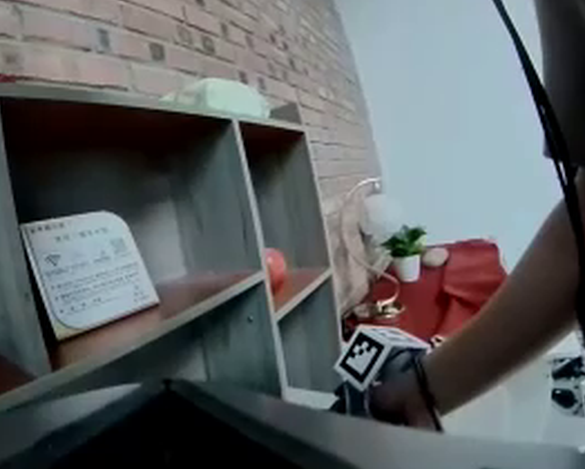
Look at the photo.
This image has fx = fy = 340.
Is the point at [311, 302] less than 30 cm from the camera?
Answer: No
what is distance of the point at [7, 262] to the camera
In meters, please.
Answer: 0.164 m
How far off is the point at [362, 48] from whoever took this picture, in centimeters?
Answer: 184.7 cm
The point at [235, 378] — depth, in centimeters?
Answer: 52.2 cm
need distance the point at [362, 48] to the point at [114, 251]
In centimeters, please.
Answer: 196.4 cm
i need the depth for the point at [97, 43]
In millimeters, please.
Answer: 394 mm
